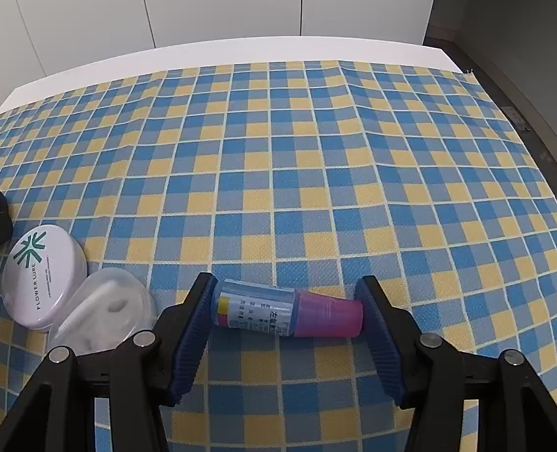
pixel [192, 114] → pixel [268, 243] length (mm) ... 114
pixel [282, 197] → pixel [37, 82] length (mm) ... 353
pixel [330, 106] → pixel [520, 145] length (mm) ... 163
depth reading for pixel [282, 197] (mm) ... 156
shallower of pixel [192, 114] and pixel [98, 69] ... pixel [192, 114]
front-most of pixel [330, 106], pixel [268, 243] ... pixel [268, 243]
